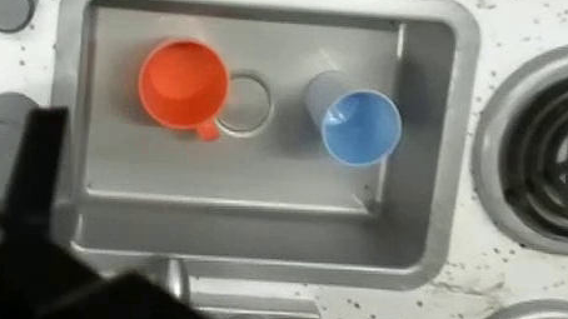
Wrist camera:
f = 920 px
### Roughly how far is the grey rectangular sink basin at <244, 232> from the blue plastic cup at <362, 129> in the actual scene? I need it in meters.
Somewhere around 0.106 meters.

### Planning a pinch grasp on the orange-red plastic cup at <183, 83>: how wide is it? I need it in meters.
0.058 meters or so.

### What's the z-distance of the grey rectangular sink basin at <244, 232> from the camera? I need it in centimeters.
About 59.4 centimeters from the camera.

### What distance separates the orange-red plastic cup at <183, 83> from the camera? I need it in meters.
About 0.570 meters.

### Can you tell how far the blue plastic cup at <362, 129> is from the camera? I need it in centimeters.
I'd estimate 55.3 centimeters.

